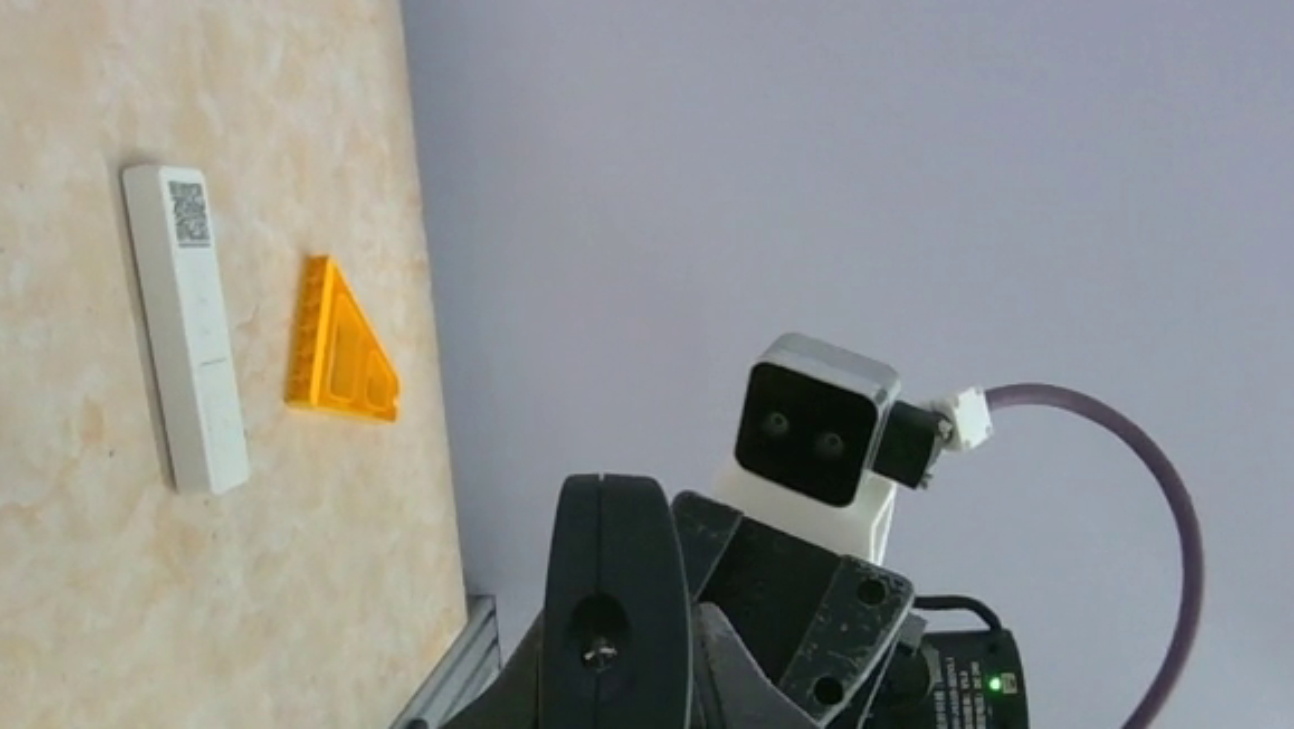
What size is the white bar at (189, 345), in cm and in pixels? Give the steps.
Real size ≈ 14.7 cm
Edge pixels: (160, 165), (214, 492)
Apparent size = √((214 − 160)² + (492 − 165)²) = 331 px
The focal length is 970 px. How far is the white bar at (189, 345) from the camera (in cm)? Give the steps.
Depth = focal length × real size / apparent size = 970 × 14.7 / 331 = 43.1 cm
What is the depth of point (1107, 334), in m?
0.788
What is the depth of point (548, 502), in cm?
90.2
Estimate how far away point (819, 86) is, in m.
0.766
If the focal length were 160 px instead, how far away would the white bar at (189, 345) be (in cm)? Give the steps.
Depth = focal length × real size / apparent size = 160 × 14.7 / 331 = 7.1 cm
